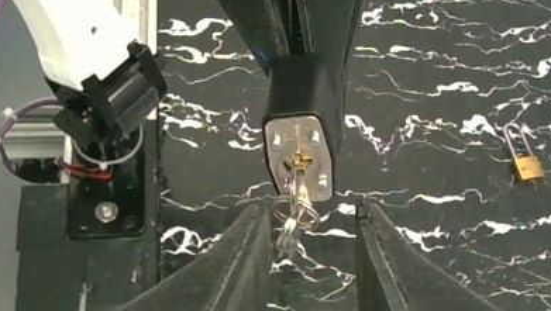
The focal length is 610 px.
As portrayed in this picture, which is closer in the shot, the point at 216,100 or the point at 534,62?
the point at 216,100

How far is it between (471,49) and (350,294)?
356mm

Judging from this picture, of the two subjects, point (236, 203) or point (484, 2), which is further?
point (484, 2)

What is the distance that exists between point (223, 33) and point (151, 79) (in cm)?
21.2

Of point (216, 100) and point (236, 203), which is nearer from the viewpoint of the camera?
point (236, 203)

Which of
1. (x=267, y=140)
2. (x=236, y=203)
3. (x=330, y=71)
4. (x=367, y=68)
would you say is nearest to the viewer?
(x=267, y=140)

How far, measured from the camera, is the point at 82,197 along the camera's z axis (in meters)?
0.59

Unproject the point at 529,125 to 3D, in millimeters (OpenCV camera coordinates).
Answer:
(299, -35, 698)

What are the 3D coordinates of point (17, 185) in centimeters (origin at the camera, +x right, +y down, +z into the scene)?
(-24.1, 2.7, 59.1)

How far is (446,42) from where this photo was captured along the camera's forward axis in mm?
742

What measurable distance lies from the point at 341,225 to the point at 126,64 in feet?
0.87

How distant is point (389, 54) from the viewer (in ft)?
2.37

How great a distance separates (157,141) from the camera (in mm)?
632

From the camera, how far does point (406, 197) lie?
63.4cm

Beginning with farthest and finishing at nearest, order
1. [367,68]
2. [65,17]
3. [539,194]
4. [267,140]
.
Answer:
1. [367,68]
2. [539,194]
3. [65,17]
4. [267,140]

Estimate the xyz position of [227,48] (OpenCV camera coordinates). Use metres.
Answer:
(-0.053, -0.122, 0.698)

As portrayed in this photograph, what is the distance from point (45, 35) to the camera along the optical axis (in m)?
0.46

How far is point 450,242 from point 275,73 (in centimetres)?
48.6

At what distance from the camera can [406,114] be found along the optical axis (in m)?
0.68

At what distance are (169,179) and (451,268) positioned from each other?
293 millimetres

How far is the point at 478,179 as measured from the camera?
0.66 metres

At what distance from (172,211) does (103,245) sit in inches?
2.72

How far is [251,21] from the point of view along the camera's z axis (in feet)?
0.58
